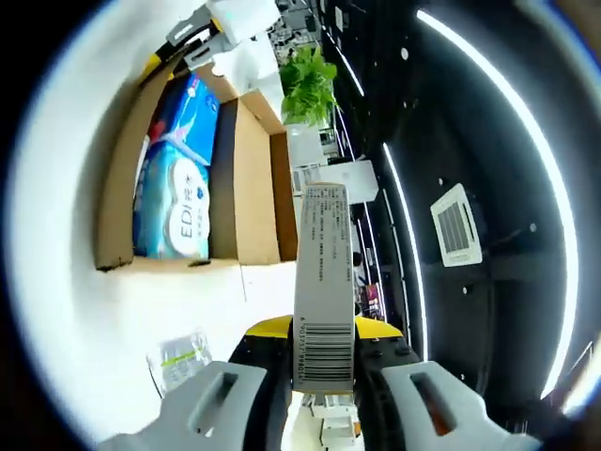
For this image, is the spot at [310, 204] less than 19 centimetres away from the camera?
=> Yes
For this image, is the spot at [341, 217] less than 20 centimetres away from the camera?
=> Yes
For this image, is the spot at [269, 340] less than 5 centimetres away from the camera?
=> No
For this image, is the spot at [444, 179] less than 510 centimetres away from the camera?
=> Yes
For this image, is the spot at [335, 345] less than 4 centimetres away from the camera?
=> No
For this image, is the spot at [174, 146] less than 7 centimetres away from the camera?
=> No
